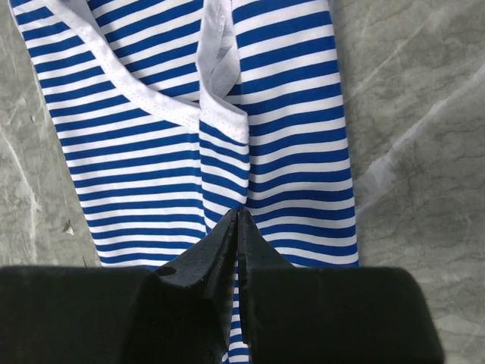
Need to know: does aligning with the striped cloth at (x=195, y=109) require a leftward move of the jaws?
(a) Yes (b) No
a

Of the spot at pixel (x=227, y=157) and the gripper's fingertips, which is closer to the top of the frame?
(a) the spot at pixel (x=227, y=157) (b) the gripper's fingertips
a

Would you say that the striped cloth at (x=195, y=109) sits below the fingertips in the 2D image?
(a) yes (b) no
b

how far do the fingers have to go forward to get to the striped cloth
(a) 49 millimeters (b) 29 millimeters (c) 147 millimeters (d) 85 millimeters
a

